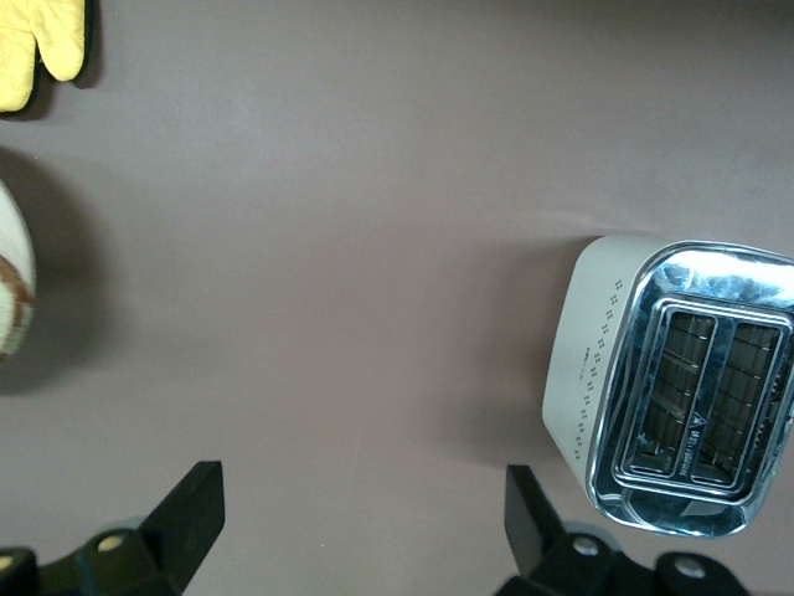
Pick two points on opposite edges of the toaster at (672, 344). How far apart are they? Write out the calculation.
Real size: about 25.3 cm
Edges: (658, 531), (681, 241)
Size in pixels = sqrt((681 - 658)^2 + (531 - 241)^2) = 291 px
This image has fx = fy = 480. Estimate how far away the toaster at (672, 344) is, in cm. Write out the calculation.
Depth = focal length * real size / size in pixels = 480 * 25.3 / 291 = 41.7 cm
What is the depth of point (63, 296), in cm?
57.8
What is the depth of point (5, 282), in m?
0.482
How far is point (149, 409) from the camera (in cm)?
59.5
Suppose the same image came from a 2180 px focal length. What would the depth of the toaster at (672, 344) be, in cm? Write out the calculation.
Depth = focal length * real size / size in pixels = 2180 * 25.3 / 291 = 189.5 cm
